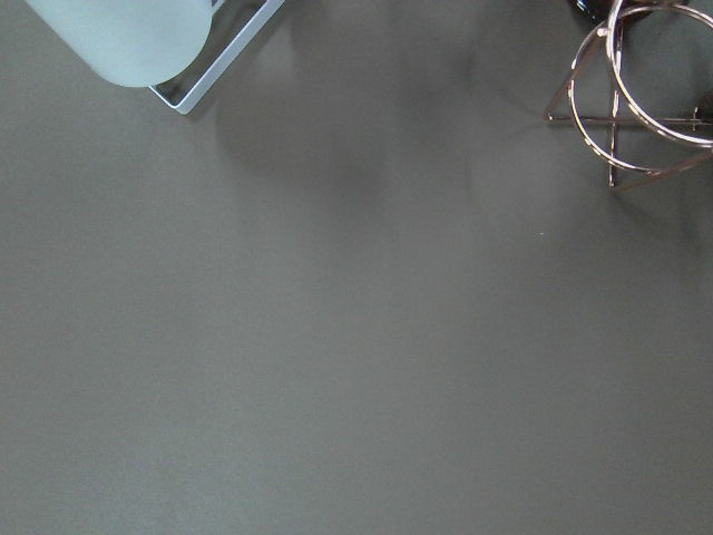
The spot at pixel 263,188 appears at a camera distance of 35.3 cm.
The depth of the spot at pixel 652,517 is 31.9 cm.
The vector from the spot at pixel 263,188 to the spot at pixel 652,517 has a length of 32.5 cm.
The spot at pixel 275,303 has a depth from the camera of 35.1 cm.
